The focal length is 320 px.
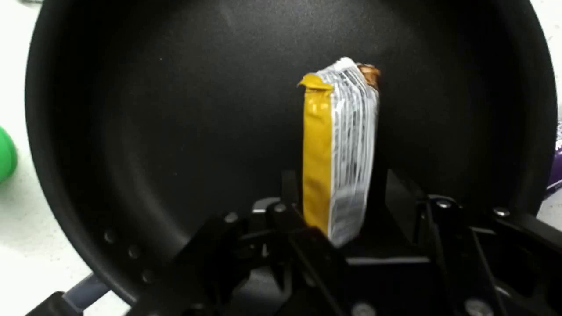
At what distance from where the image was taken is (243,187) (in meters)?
0.240

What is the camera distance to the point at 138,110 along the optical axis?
22.8 cm

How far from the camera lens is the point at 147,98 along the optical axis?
0.740 feet

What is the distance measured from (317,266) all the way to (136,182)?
197 millimetres

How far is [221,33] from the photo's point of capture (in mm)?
209

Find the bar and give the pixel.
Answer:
(341, 131)

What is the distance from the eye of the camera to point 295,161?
0.229 meters

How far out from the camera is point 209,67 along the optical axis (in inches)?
8.55

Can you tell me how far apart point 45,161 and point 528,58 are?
0.859 ft

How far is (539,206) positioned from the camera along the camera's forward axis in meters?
0.164

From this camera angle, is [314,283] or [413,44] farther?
[413,44]

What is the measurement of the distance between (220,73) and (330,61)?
0.245ft

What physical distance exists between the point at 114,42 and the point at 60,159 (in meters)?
0.080

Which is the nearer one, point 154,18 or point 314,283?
point 314,283

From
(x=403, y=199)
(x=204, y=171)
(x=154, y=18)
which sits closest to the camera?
(x=403, y=199)

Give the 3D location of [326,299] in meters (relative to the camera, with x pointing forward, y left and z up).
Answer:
(0.073, -0.010, -0.033)

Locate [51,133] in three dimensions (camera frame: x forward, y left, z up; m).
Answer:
(0.189, 0.137, 0.012)

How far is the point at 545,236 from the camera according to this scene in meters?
0.103
